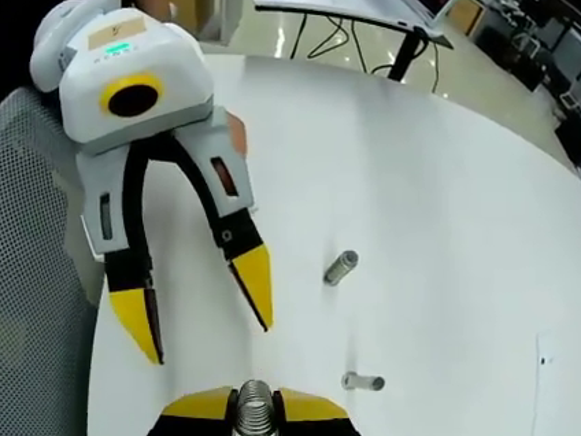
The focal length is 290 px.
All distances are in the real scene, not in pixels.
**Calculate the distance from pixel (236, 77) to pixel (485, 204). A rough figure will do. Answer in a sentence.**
In the real scene, pixel (236, 77) and pixel (485, 204) are separated by 43cm, point to point.

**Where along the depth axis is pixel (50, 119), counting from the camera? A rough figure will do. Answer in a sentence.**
The depth of pixel (50, 119) is 19cm.

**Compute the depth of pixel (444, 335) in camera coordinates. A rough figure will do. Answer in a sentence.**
From the lens, pixel (444, 335) is about 27cm away.

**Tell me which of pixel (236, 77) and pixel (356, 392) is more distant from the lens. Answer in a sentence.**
Ranking pixel (236, 77) and pixel (356, 392) by depth, the farther comes out as pixel (236, 77).

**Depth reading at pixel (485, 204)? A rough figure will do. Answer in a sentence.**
Pixel (485, 204) has a depth from the camera of 38cm.

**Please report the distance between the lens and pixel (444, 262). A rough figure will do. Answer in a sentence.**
The depth at pixel (444, 262) is 31cm.

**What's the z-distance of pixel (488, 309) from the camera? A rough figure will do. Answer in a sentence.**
Measured from the camera, pixel (488, 309) is 30cm away.

